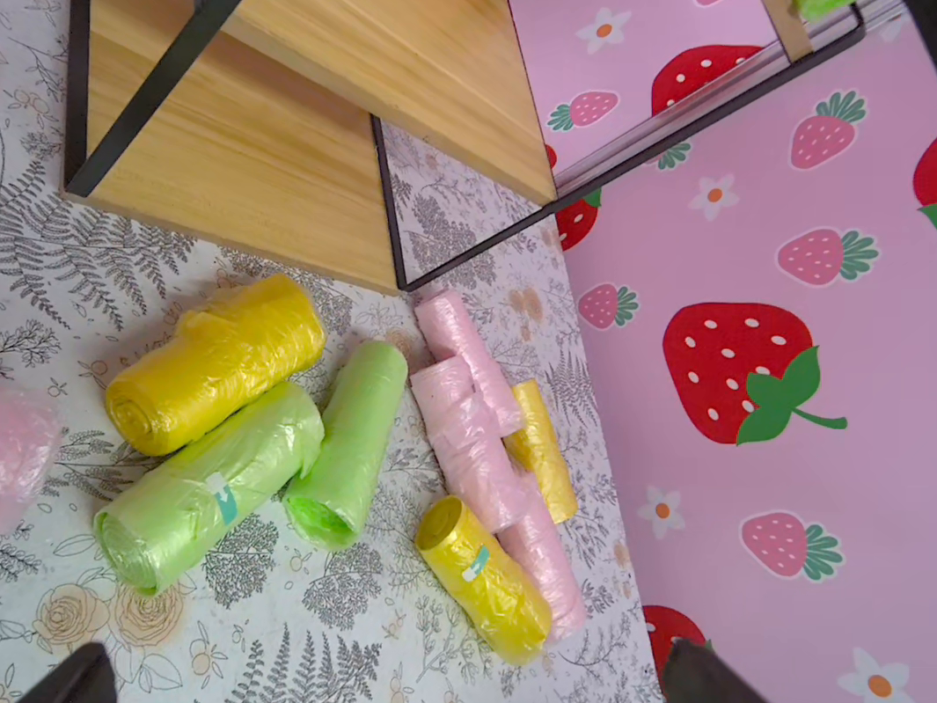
What lateral offset separates the plain green roll at (331,494) from the gripper's fingertips? Roughly is fine. Reply in plain English.
The lateral shift required before the jaws line up with the plain green roll at (331,494) is 2 in to the left.

The distance from the gripper fingertips to the pink roll at (442,315) is what? Roughly is fine. Reply in plain English.
The separation between the fingertips and the pink roll at (442,315) measures 18 in.

Is the yellow roll at (249,340) leftwards compared to the claw?
Yes

4 in forward along the gripper axis — would that still leave it short of the yellow roll at (249,340)?
Yes

fingertips to the plain green roll at (331,494), forward component along the gripper's pointing direction only? Roughly is fine. Reply in plain English.
Ignoring sideways offset, the plain green roll at (331,494) is ahead of the fingertips along the tool axis by 9 in.

